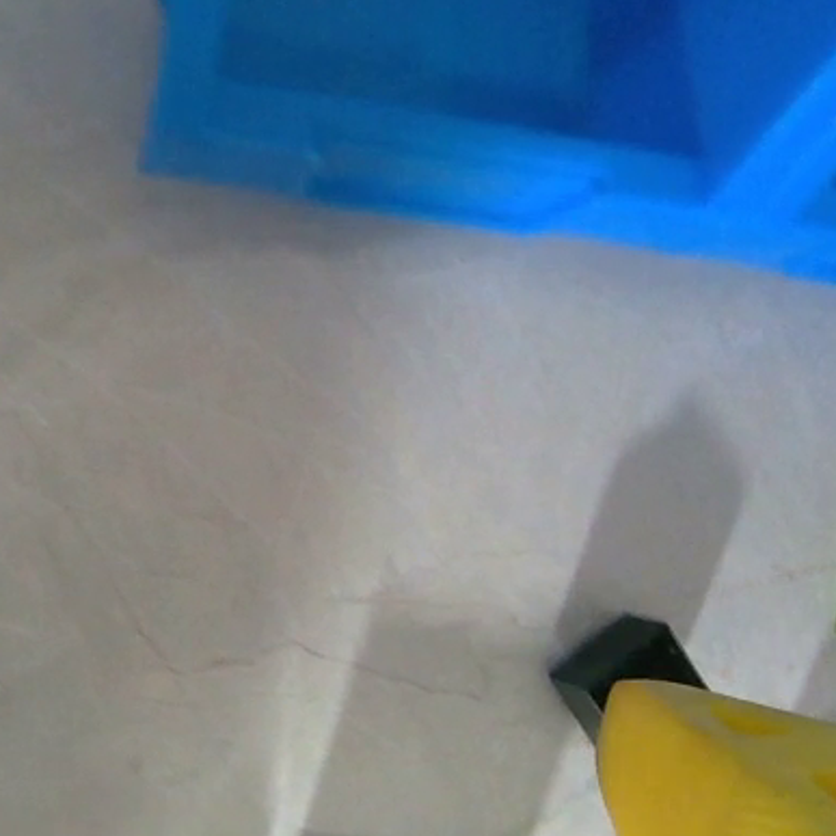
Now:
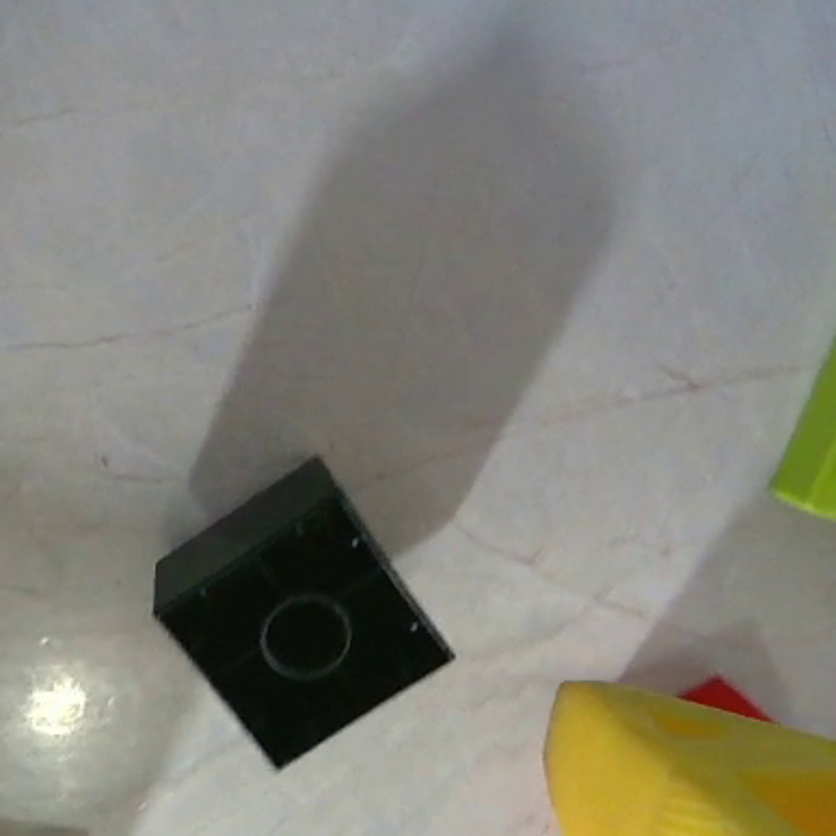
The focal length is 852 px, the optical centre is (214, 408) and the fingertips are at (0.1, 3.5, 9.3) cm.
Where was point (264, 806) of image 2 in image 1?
out of view
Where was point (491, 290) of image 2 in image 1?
[692, 526]
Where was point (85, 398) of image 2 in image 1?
[504, 584]
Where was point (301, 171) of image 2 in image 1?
[604, 467]
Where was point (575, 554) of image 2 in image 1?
[746, 670]
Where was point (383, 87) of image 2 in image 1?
[637, 430]
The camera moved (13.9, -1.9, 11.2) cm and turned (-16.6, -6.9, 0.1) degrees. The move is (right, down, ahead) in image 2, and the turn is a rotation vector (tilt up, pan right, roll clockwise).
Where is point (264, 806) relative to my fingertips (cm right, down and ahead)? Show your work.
In image 1: out of view, so can't triangulate
Depth by eye: about 15.4 cm
Right of the camera = (x - centre x) * depth / focal length = (264 - 214) * 15.4 / 852 = 0.9 cm
Down from the camera = (y - centre y) * depth / focal length = (806 - 408) * 15.4 / 852 = 7.2 cm
From the fingertips = (right, down, depth) - fingertips = (0.9, 7.2, 15.4) - (0.1, 3.5, 9.3) = (0.8, 3.7, 6.1) cm
Between the fingers? no
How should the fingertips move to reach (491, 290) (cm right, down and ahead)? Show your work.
In image 1: (692, 526)
Lens distortion: small
With the camera's turn undone = (692, 526) rotated by (16.6, 6.9, -0.1) degrees = (839, 276)
Parallax in x = 839 - 491 = 348 px
Pixels from centre = 839 - 214 = 625 px
Depth = (focal length * move right - pixels from centre * move ahead) / parallax = (852 * 13.9 - 625 * 11.2) / 348 = (11842.8 - 7000) / 348 = 4842.8 / 348 = 13.9 cm
Right of the camera = (x - centre x) * depth / focal length = (491 - 214) * 13.9 / 852 = 4.5 cm
Down from the camera = (y - centre y) * depth / focal length = (290 - 408) * 13.9 / 852 = -1.9 cm
From the fingertips = (right, down, depth) - fingertips = (4.5, -1.9, 13.9) - (0.1, 3.5, 9.3) = (4.4, -5.4, 4.6) cm
Between the fingers? no
